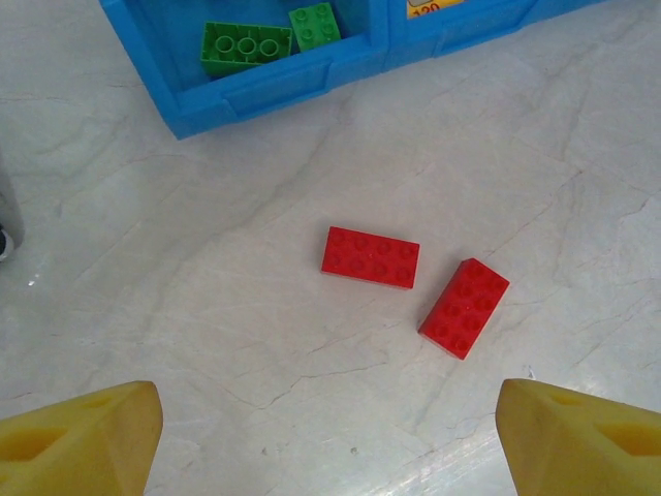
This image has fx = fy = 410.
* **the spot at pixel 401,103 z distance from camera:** 31 cm
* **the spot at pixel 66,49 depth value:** 31 cm
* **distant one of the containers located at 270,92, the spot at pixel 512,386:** the containers located at 270,92
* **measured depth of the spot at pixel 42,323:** 28 cm
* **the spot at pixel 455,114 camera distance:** 32 cm
